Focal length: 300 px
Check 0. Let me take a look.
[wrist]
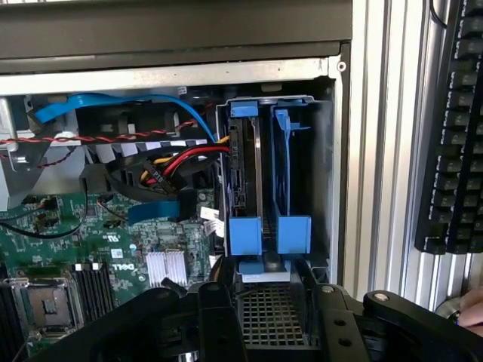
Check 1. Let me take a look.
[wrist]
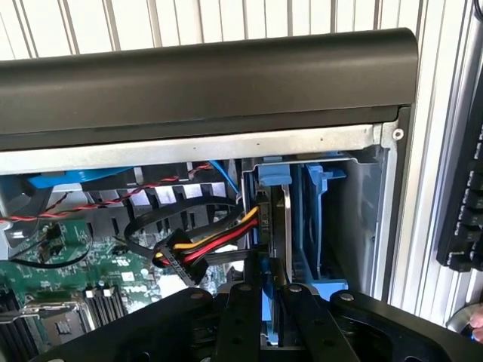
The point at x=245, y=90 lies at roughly twelve centimetres from the camera.
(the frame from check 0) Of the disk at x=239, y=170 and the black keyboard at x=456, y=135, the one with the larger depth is the black keyboard.
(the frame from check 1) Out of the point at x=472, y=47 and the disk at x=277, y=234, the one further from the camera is the point at x=472, y=47.
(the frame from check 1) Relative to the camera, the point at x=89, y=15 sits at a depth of twenty-seven centimetres.
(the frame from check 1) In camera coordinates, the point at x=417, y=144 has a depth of thirty-one centimetres.
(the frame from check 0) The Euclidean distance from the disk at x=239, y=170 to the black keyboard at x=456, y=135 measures twenty-five centimetres.
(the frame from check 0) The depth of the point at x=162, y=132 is twenty-three centimetres.
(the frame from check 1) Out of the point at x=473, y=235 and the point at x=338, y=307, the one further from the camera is the point at x=473, y=235.
